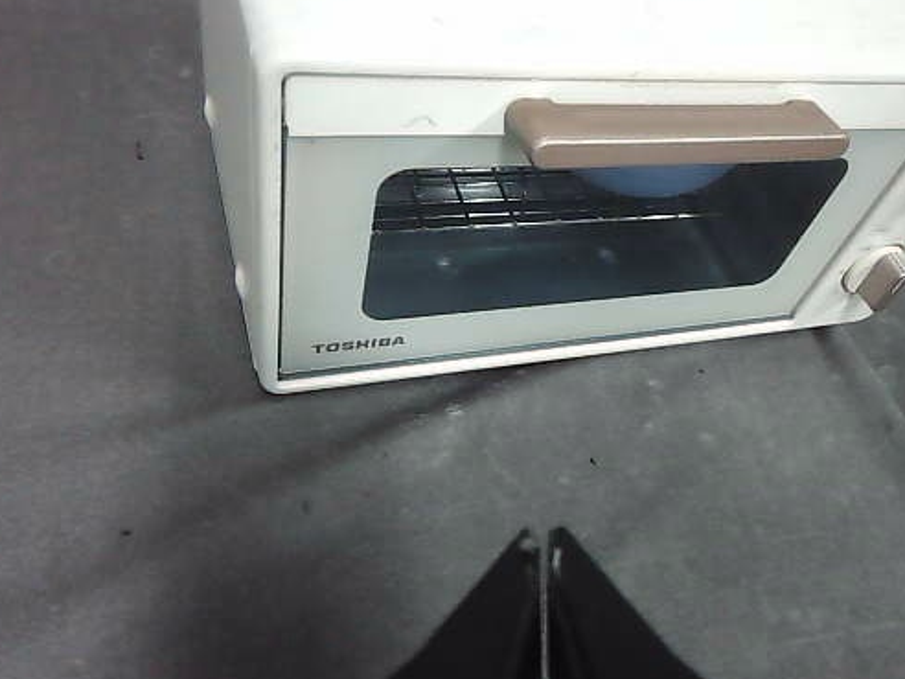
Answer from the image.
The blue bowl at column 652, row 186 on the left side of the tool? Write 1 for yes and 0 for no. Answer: 0
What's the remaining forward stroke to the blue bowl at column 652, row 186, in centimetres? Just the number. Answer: 28.3
